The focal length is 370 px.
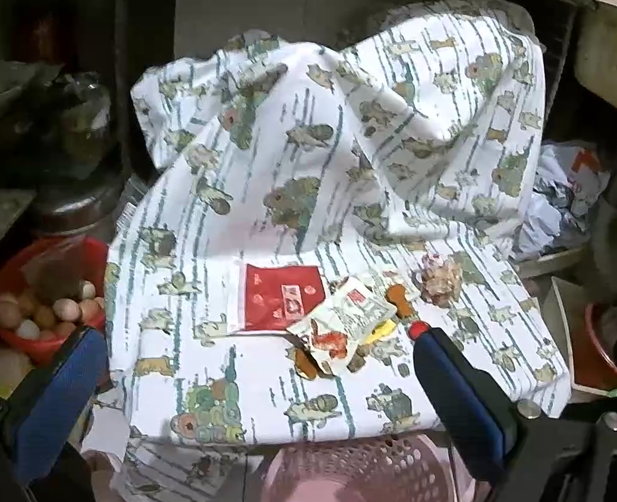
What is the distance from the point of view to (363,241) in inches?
21.19

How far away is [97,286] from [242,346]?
1.194ft

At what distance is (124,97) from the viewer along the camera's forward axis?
0.505 meters

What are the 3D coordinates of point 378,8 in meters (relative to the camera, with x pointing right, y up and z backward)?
(0.177, 0.536, -0.681)

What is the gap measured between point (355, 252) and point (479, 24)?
0.400 meters

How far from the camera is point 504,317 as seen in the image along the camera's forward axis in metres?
0.462

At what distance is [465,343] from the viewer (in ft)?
1.368

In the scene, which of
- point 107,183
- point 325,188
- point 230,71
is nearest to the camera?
point 230,71

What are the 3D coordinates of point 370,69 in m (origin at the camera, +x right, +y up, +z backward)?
(0.093, 0.248, -0.460)

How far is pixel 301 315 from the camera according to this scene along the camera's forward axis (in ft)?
1.295

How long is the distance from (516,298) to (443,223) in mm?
172

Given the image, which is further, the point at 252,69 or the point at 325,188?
the point at 325,188

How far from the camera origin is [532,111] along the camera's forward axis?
499 millimetres

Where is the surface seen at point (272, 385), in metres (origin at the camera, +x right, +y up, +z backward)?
(-0.032, -0.132, -0.339)

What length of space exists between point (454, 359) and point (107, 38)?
2.010 feet

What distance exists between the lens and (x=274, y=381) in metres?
0.342

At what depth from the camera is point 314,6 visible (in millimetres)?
674

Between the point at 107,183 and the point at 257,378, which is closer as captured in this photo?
the point at 257,378

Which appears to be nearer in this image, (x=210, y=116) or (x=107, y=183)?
(x=210, y=116)

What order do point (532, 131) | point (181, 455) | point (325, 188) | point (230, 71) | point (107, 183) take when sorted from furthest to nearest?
point (107, 183), point (532, 131), point (325, 188), point (230, 71), point (181, 455)

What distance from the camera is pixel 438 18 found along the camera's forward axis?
0.443m

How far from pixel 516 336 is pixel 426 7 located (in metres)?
0.510

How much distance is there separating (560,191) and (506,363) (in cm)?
43.5
